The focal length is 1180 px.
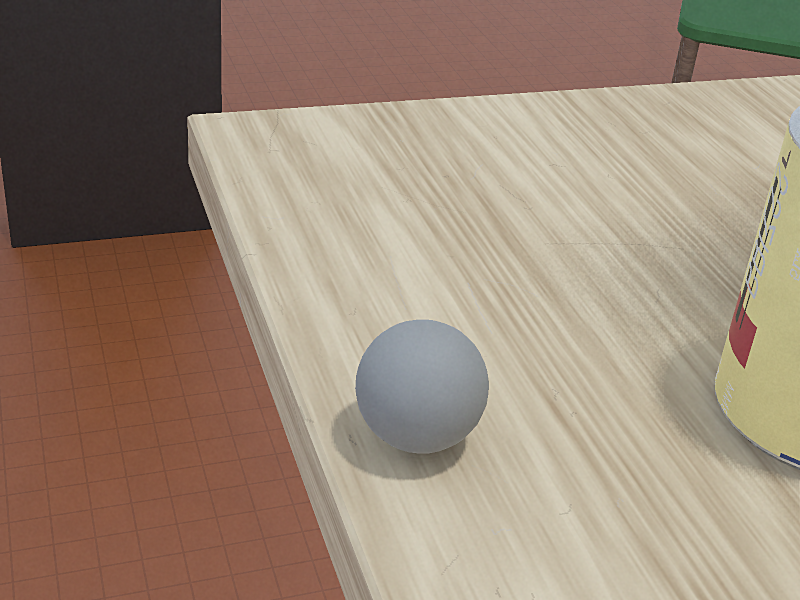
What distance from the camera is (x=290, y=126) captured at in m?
0.574

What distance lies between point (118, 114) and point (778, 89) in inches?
62.44

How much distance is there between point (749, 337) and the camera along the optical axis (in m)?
0.387

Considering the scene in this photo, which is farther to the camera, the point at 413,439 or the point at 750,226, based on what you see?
the point at 750,226

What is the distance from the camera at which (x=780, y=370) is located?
377mm

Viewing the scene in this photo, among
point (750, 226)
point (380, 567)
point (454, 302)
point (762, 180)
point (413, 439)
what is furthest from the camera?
point (762, 180)

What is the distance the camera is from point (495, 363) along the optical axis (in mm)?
428

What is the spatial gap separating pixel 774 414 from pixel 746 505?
0.103ft

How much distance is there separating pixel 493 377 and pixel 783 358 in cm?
10.0

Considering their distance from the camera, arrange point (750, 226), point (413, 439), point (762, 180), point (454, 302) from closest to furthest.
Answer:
point (413, 439)
point (454, 302)
point (750, 226)
point (762, 180)

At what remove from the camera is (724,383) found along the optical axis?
406 mm

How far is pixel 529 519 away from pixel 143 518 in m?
1.335

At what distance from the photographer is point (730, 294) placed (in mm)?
479

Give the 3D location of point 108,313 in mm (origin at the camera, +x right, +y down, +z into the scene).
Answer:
(-495, 23, 2006)

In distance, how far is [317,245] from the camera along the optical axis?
0.485 metres

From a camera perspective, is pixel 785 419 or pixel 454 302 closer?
pixel 785 419

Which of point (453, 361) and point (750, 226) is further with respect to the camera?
point (750, 226)

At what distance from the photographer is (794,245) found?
1.178 feet

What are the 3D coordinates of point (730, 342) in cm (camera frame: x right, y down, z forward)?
(11.3, 1.4, 40.3)

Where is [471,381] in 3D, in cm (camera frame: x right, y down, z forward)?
(2.2, 2.5, 36.3)

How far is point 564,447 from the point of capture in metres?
0.392

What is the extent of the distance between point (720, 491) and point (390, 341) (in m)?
0.118
